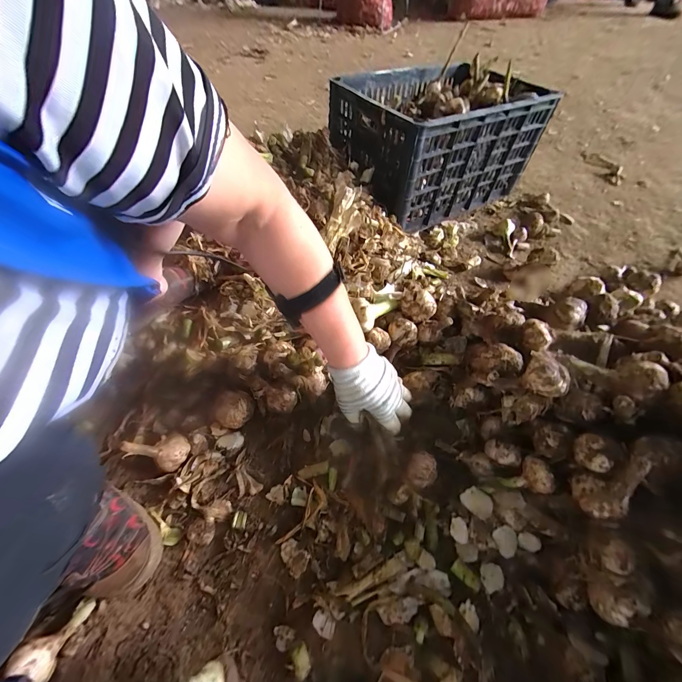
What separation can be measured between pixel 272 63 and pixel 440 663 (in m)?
2.377

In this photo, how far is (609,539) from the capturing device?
0.267 meters

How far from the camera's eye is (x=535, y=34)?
1.639 m

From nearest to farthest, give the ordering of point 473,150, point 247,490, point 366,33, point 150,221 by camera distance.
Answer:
point 150,221 → point 247,490 → point 473,150 → point 366,33

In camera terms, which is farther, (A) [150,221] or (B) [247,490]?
(B) [247,490]

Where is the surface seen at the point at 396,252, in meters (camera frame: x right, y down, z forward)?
(0.113, -0.179, 0.582)

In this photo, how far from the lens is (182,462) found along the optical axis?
38.7 cm

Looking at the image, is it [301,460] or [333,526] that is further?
[301,460]

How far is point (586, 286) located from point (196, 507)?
76.3 centimetres

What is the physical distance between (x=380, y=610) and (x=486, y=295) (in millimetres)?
468

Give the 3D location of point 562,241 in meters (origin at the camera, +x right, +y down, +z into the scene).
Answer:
(0.547, -0.245, 0.710)

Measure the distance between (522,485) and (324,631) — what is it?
27.2 centimetres

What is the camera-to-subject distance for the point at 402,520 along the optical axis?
0.356 m

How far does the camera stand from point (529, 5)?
173.0cm

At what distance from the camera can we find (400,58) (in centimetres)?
162.8

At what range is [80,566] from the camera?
1.025ft

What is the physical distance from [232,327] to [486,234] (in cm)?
64.8

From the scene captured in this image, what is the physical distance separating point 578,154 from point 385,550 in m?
1.322

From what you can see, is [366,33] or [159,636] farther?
[366,33]

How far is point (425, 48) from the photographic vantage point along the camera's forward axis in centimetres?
184.7

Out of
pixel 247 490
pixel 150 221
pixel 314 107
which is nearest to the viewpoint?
pixel 150 221

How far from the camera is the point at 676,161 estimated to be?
3.216ft

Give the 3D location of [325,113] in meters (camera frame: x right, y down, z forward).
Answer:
(-0.063, -0.911, 1.155)
